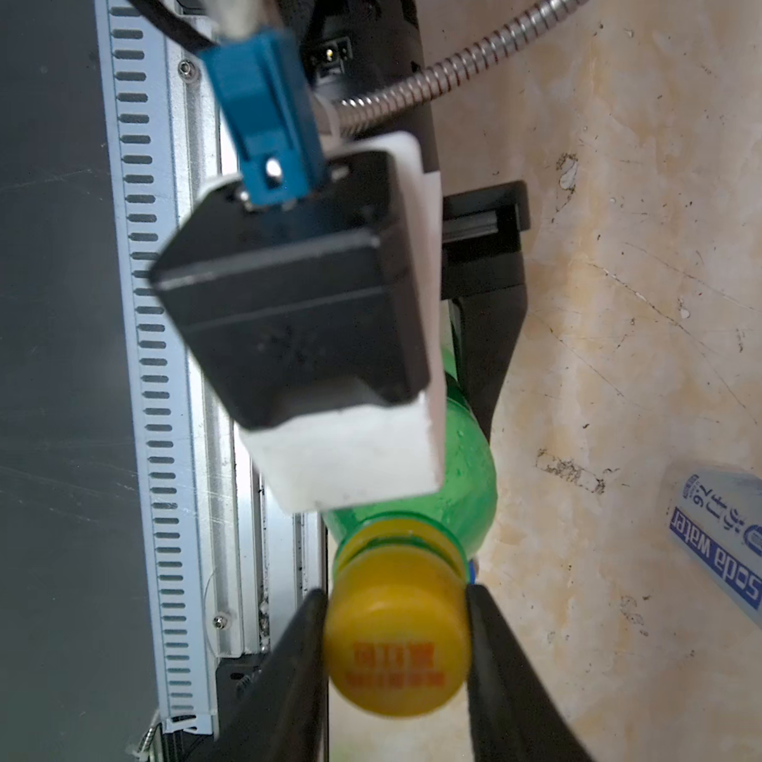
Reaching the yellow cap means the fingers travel 1 mm to the left, 15 mm up and 10 mm back.
